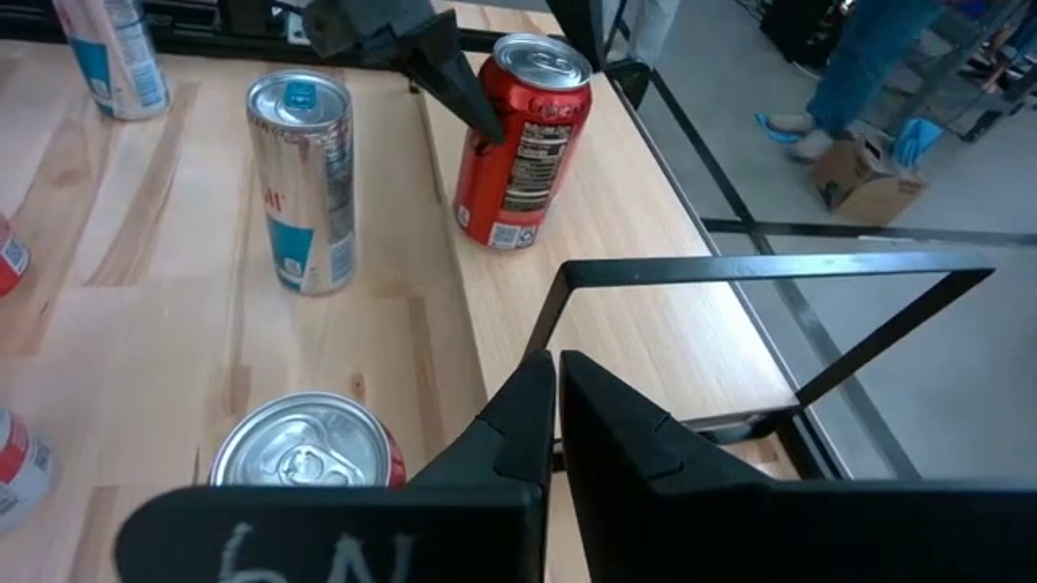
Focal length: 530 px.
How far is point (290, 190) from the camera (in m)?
0.284
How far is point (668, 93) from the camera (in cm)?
248.9
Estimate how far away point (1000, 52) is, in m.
2.566
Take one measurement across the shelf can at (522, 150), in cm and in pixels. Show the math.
True size ≈ 12.8 cm
Endpoints: (503, 248), (545, 37)
Apparent size = √((545 - 503)² + (248 - 37)²) = 215 px
